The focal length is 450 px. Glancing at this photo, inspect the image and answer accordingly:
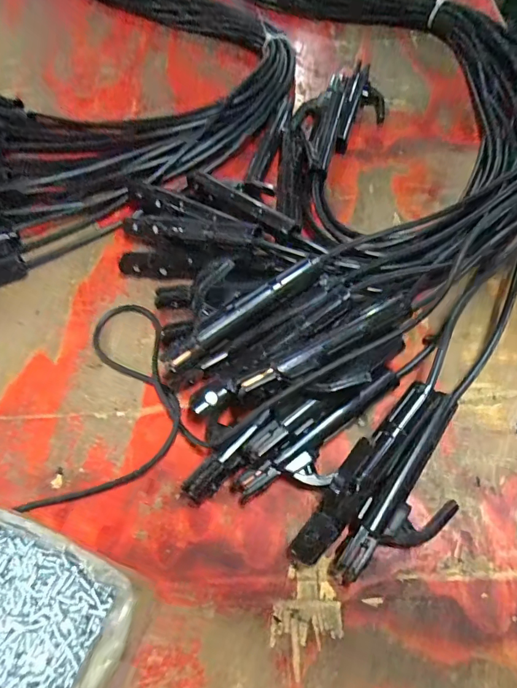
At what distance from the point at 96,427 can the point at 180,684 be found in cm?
24.5

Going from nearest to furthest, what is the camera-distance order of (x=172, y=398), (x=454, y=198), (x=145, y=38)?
(x=172, y=398) → (x=454, y=198) → (x=145, y=38)

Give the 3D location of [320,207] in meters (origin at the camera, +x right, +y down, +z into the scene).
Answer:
(0.081, -0.177, 0.582)

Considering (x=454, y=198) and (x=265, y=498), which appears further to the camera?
(x=454, y=198)

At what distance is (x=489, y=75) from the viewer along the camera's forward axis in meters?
0.712

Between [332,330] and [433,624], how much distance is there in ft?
0.871

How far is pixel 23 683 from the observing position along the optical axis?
0.350 metres

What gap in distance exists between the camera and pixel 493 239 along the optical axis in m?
0.535

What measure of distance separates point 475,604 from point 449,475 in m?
0.108

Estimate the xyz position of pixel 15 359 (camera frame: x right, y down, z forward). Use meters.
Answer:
(-0.285, 0.018, 0.524)

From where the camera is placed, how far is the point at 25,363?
20.53 inches

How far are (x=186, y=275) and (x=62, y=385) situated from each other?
0.195 meters

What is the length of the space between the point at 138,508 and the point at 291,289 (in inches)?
10.42

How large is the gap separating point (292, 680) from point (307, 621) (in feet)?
0.142

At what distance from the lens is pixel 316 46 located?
0.798 meters

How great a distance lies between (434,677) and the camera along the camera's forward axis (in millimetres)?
358

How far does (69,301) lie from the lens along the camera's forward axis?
0.566 meters

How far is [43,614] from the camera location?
1.207 ft

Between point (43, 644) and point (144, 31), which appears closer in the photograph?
point (43, 644)

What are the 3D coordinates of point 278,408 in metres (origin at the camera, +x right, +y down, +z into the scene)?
(0.019, 0.062, 0.432)

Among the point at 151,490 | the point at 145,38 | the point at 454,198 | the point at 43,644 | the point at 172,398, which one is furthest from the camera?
the point at 145,38

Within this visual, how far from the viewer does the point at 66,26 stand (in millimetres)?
867
